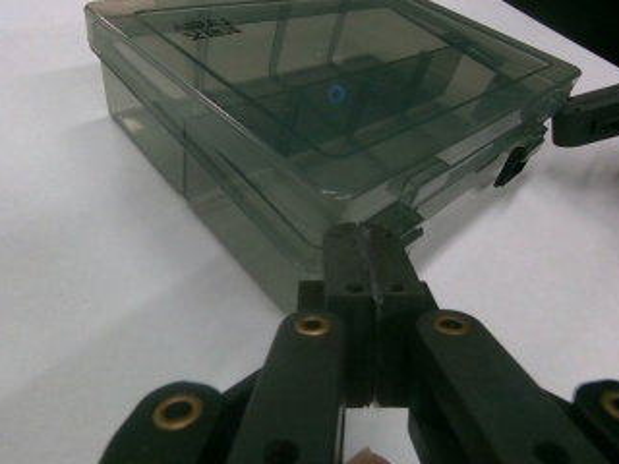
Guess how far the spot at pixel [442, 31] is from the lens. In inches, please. About 9.9 in
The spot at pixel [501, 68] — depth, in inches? About 9.4 in
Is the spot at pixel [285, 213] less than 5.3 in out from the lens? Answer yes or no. Yes
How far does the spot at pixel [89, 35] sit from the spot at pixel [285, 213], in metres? About 0.119 m
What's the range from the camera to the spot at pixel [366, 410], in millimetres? About 130 mm
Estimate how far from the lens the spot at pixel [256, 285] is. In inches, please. About 6.0 in
